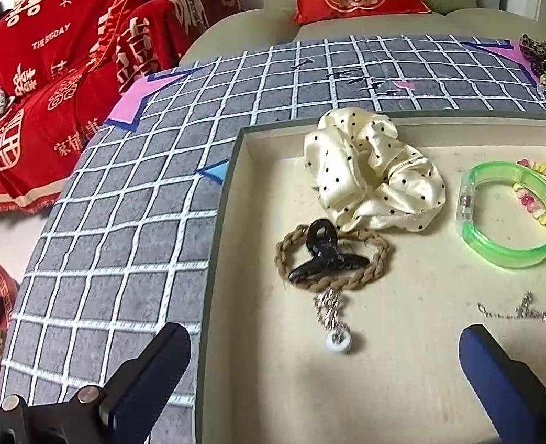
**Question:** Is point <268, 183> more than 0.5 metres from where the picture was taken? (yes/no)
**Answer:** No.

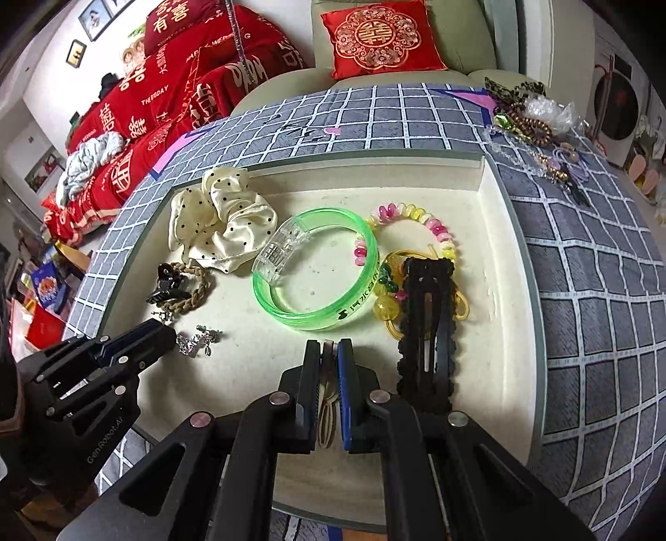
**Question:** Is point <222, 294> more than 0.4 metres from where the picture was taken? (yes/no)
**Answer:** No.

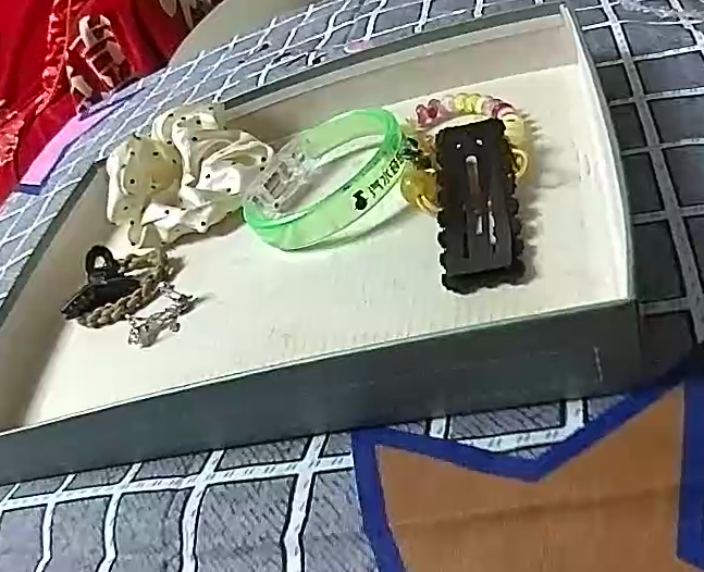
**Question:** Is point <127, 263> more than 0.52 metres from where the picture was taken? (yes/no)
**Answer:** No.

